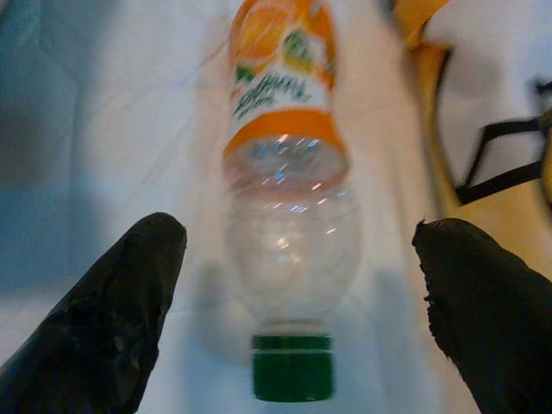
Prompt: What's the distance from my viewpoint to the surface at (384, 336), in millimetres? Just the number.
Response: 154

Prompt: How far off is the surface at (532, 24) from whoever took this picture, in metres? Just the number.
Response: 0.143

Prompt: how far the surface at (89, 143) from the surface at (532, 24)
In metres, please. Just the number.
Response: 0.197

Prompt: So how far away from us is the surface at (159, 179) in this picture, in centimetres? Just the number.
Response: 16.3

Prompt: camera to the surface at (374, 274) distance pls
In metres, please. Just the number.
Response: 0.162

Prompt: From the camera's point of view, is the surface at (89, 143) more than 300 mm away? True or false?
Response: false

